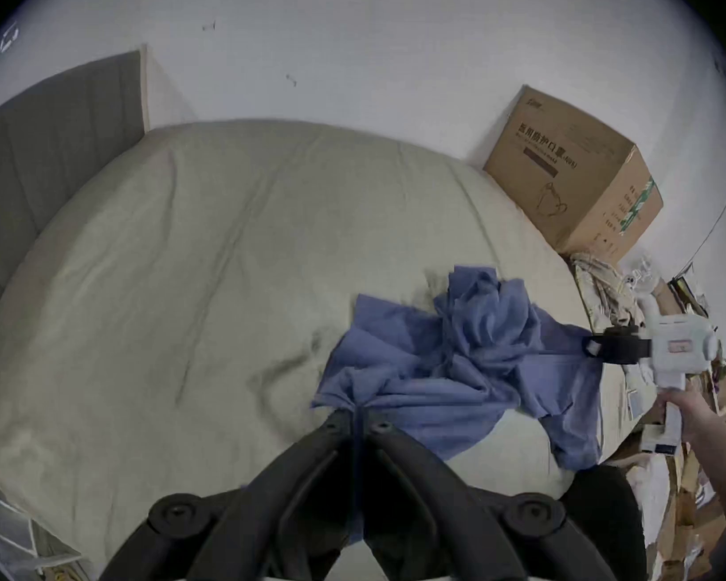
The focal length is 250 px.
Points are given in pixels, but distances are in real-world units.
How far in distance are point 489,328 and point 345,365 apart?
0.574 feet

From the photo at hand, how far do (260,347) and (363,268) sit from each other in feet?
0.601

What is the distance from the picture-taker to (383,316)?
0.313 meters

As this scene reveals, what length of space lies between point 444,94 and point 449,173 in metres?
0.384

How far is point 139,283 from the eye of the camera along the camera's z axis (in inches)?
9.69

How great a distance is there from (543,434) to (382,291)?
320 mm

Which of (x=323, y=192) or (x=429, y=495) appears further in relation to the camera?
(x=323, y=192)

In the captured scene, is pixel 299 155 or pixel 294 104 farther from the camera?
pixel 294 104

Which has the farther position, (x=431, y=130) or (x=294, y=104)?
(x=431, y=130)

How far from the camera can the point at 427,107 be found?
0.838 metres

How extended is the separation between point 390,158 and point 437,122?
0.420m

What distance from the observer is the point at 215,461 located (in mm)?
161

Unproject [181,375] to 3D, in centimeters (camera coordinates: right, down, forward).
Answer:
(-18.2, 8.3, 20.0)

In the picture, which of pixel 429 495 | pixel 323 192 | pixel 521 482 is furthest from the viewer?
pixel 323 192

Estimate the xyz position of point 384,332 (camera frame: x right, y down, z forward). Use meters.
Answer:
(0.026, 0.050, 0.297)

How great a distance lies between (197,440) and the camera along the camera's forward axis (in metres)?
0.168

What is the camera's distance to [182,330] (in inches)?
9.05

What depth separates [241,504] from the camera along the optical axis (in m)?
0.042

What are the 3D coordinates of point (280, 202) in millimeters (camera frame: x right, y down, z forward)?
(-146, -160, 421)

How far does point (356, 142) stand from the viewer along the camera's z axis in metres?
0.751

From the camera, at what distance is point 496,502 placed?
4.7cm

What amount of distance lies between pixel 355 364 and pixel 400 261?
0.200 metres

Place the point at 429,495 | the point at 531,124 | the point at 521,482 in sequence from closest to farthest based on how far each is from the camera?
the point at 429,495 → the point at 521,482 → the point at 531,124
